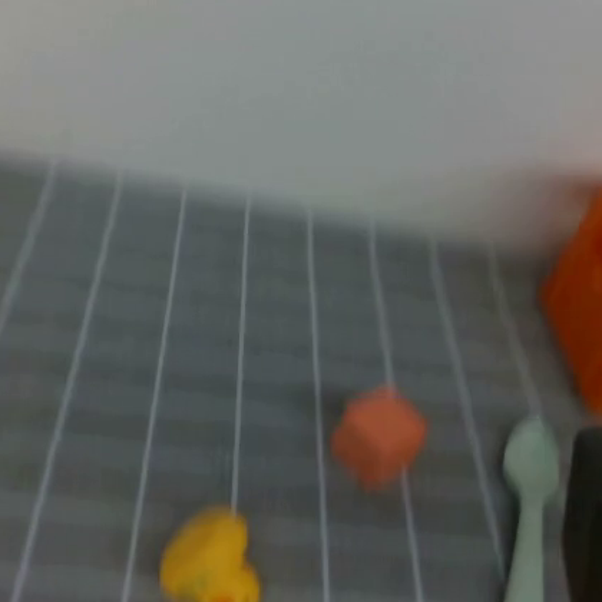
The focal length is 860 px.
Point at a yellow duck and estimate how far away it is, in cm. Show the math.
Location: (207, 566)
Edges: (164, 554), (244, 554)
Span in the image = 244 − 164 = 80 px
Real span ≈ 4.1 cm
Depth = focal length × real span ÷ span in the image = 860 × 4.1 ÷ 80 = 44.1 cm
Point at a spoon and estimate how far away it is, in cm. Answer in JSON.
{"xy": [531, 452], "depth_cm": 56.0}
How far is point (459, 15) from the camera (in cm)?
61.3
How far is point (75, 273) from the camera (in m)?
0.604
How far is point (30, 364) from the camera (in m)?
0.528
